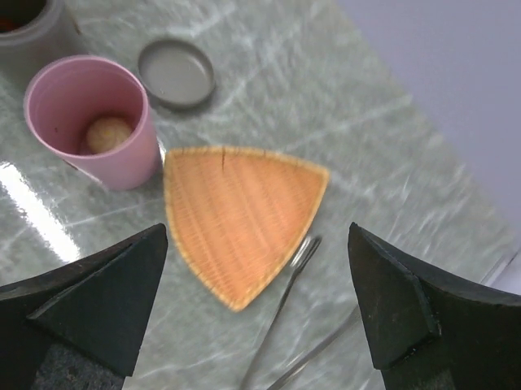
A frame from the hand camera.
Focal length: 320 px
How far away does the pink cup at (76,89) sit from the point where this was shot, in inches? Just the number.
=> 13.6
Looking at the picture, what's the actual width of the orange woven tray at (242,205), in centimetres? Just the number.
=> 19.2
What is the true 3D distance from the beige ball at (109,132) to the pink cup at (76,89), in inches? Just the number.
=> 3.3
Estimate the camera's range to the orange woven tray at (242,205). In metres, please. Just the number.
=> 0.471
